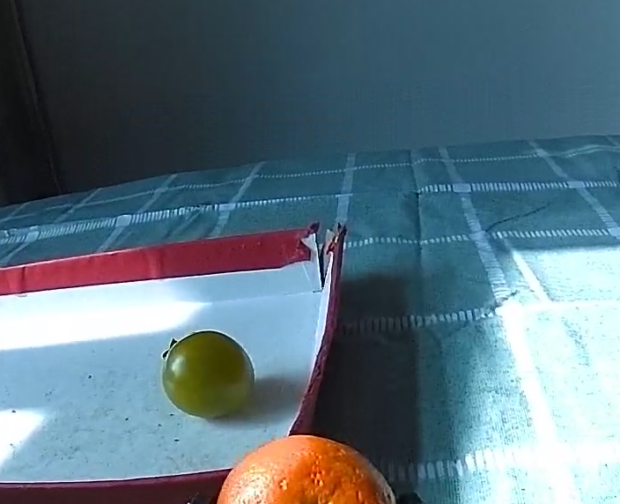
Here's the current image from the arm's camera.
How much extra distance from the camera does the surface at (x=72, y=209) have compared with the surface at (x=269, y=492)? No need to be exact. Looks like 0.53 meters.
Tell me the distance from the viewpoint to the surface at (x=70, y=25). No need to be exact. Approximately 1.29 meters.
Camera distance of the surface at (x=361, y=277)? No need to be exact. Its depth is about 0.37 meters.
